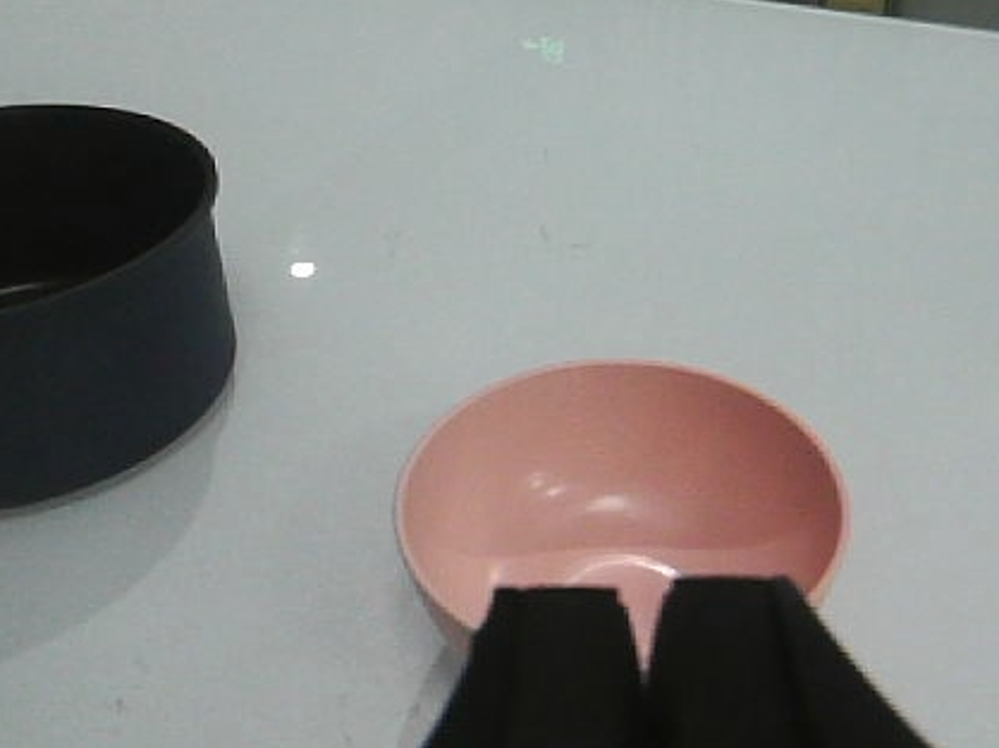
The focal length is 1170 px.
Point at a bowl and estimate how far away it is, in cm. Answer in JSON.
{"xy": [610, 474], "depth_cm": 40.7}
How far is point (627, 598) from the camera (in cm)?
37.8
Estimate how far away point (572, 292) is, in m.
0.55
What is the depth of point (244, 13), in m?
0.84
